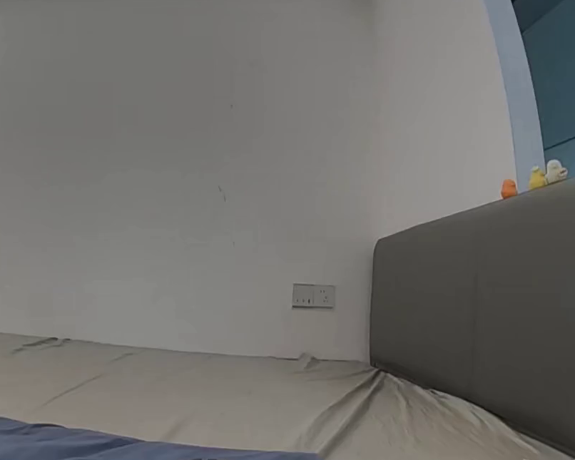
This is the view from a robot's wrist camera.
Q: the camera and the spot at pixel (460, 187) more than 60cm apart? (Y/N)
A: Y
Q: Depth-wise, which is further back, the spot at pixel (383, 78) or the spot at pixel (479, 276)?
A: the spot at pixel (383, 78)
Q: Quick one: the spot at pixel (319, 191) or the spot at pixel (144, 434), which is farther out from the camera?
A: the spot at pixel (319, 191)
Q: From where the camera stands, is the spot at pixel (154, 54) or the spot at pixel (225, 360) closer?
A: the spot at pixel (225, 360)
